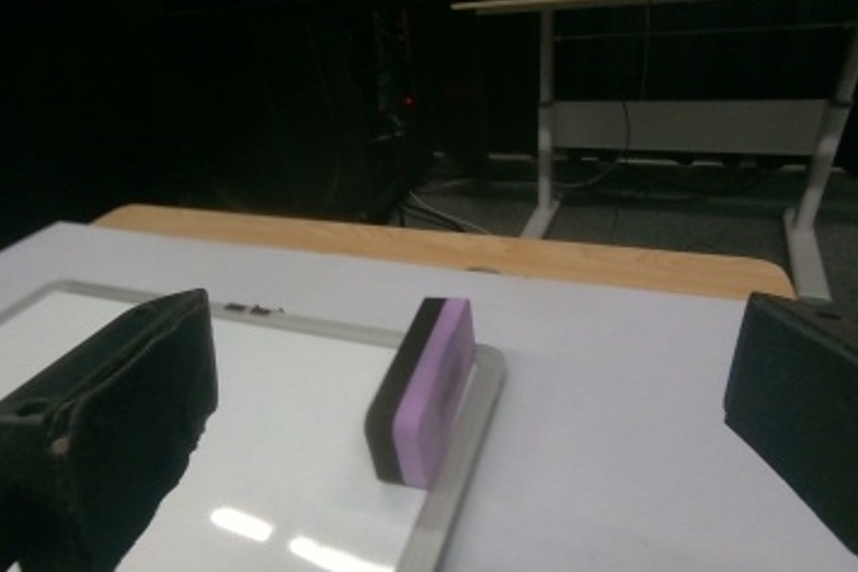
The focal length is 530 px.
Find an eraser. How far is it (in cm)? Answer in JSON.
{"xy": [410, 413], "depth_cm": 25.3}
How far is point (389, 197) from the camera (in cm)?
200.0
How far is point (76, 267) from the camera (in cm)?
55.4
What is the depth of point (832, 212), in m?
1.659
